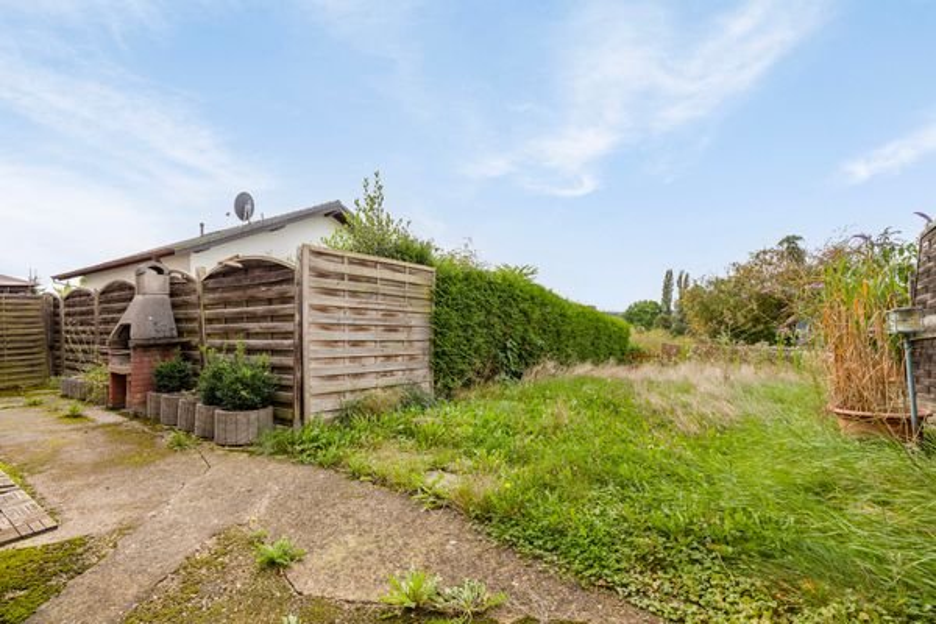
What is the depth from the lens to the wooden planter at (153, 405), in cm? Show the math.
Edges: (154, 391), (152, 421)
Actual size across the line of sight ≈ 41.2 cm
Size in pixels = sqrt((154 - 152)^2 + (421 - 391)^2) = 30 px
Focal length ≈ 400 px
Distance from the camera = focal length * actual size / size in pixels = 400 * 41.2 / 30 = 549.3 cm
